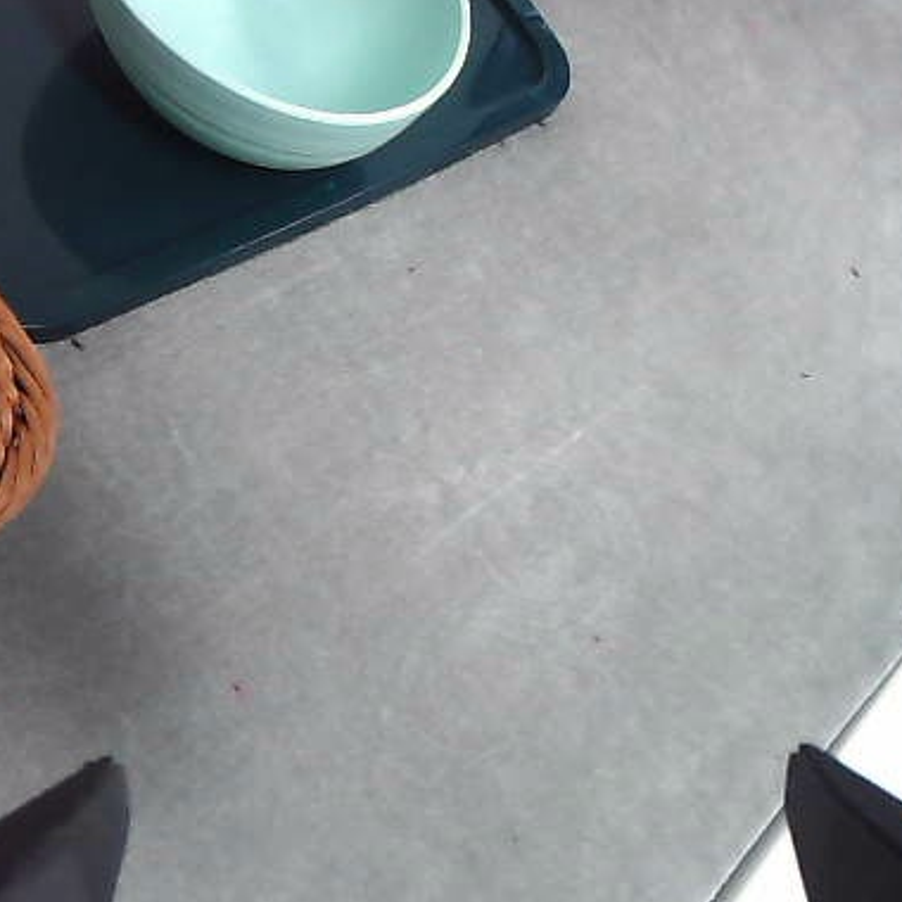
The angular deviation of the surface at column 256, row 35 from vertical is 82°.
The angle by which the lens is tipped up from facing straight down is 36°.
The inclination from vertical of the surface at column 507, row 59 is 88°.
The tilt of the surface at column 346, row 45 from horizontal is 47°.
